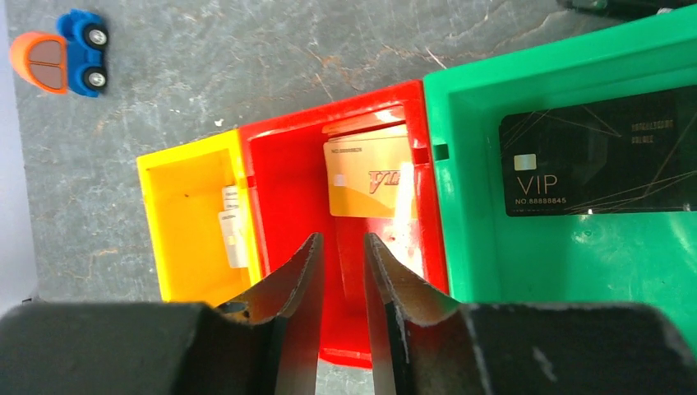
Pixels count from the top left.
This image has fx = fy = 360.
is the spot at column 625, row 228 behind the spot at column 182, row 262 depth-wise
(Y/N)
N
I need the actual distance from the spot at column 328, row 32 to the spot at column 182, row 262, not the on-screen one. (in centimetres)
22.2
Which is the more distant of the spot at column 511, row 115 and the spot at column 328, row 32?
spot at column 328, row 32
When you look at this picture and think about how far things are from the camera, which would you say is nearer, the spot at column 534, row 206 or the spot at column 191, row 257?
spot at column 534, row 206
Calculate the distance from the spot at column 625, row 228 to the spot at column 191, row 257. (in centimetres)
31.0
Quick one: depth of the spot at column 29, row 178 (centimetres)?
60.3
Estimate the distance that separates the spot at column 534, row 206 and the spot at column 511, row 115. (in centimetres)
5.2
